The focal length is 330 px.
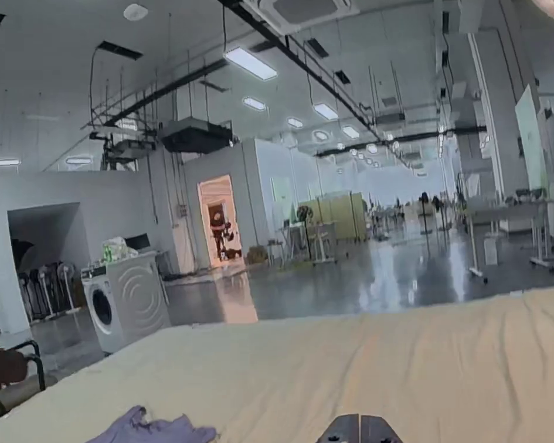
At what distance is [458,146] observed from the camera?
21.152 ft

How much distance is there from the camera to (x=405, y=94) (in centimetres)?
739.1

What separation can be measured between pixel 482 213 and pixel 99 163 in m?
8.230

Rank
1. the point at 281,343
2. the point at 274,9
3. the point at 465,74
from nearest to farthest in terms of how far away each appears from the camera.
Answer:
the point at 281,343 < the point at 274,9 < the point at 465,74

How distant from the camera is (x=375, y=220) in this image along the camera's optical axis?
693.8cm

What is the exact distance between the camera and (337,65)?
7574 mm

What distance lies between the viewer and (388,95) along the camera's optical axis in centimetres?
760.7

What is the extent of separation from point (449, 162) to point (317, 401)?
23.402 ft

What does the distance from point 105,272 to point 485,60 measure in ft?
21.962

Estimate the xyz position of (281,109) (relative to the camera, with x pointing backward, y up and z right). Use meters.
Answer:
(-8.128, 2.790, 0.009)

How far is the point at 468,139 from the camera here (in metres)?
6.340

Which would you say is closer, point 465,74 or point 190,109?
point 465,74

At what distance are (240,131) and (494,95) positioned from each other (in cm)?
578.4

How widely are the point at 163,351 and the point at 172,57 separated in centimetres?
700.4

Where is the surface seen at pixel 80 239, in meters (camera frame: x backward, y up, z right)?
(-6.797, -0.219, -4.432)

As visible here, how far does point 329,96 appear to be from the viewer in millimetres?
7755

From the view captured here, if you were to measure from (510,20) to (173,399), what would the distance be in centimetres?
747.7

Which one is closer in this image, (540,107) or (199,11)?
(540,107)

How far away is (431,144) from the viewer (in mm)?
6759

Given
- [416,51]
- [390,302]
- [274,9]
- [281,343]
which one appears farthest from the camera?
[416,51]

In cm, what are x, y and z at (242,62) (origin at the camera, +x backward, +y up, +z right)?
(-477.0, 239.5, -61.9)

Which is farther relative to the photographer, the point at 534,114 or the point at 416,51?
the point at 416,51

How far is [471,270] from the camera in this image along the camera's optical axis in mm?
3082
